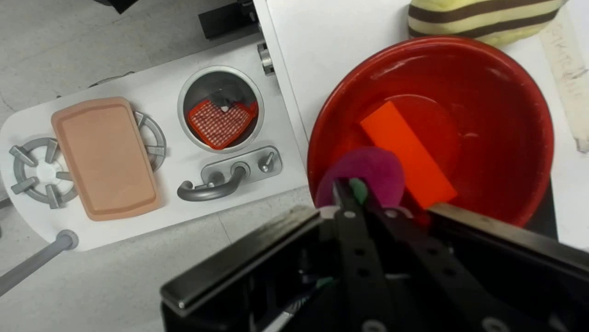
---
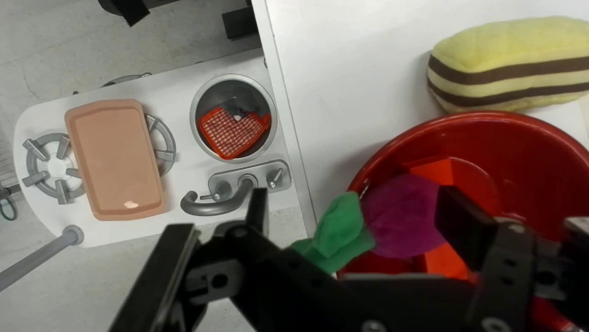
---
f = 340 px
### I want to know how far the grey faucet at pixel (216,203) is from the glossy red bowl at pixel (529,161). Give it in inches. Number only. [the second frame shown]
15.7

